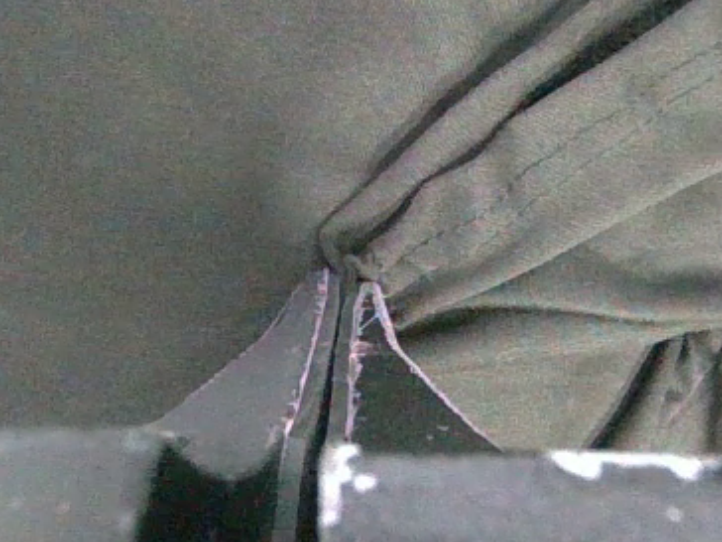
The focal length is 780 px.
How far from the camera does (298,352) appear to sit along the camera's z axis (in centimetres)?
10.5

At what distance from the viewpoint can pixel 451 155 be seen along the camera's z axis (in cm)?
15.0

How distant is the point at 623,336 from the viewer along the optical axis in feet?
0.568

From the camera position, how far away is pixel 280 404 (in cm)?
8.8

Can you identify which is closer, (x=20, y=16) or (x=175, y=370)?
(x=20, y=16)

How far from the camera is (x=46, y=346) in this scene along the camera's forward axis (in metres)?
0.131

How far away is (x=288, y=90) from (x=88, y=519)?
111 mm

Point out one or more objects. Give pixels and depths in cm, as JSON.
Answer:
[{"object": "black t-shirt", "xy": [135, 80], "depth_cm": 12.4}]

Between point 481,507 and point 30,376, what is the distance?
0.116m

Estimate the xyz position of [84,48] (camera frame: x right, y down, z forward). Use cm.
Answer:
(-4.3, -3.5, 12.0)

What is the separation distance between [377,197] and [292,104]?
24 millimetres

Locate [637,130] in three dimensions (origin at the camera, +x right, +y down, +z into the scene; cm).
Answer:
(5.6, -2.9, 15.6)

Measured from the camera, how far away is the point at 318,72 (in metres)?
0.137

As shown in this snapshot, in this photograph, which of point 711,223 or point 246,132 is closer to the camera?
point 246,132

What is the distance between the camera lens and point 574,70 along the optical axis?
15.5 cm

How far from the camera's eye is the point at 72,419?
0.137 metres

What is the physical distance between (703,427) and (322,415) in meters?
0.150
